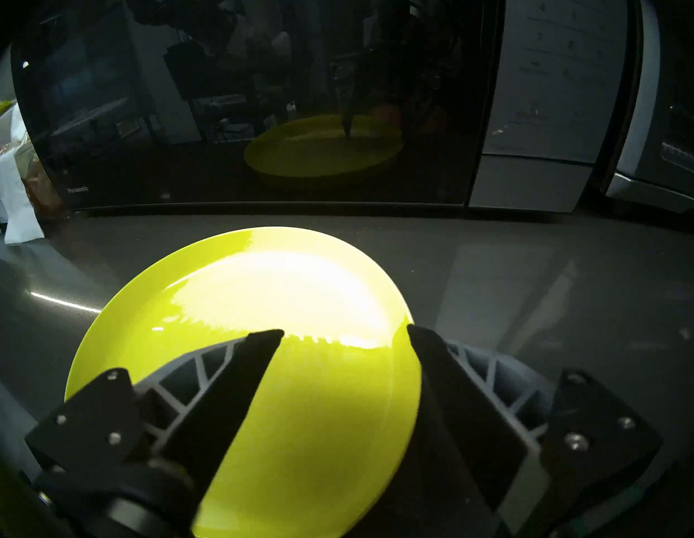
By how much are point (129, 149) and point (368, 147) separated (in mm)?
197

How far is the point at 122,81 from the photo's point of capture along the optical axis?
0.151 meters

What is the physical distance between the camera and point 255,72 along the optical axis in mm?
147

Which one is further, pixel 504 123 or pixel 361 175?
pixel 361 175

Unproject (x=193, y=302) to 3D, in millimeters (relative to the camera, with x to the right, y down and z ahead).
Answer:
(-94, 21, 159)

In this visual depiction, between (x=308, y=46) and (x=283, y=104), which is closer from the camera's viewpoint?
(x=308, y=46)

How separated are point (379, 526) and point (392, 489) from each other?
0.050 ft

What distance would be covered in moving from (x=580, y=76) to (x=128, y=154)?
1.088 ft

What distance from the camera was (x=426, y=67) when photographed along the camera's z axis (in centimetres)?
13.7

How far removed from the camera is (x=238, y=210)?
0.782 ft

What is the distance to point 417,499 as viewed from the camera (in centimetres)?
9.5

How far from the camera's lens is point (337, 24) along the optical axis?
0.411 ft

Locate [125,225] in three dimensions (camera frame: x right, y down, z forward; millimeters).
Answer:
(-223, -43, 243)

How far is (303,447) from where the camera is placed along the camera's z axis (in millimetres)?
111

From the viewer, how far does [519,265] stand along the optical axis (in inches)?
6.91

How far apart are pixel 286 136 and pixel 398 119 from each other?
76 millimetres

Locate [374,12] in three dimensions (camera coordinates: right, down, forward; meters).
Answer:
(0.014, -0.134, 0.119)

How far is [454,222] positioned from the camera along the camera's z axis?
21.1 centimetres

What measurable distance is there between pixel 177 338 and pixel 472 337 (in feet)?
0.541

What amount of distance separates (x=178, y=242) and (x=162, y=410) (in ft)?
0.610
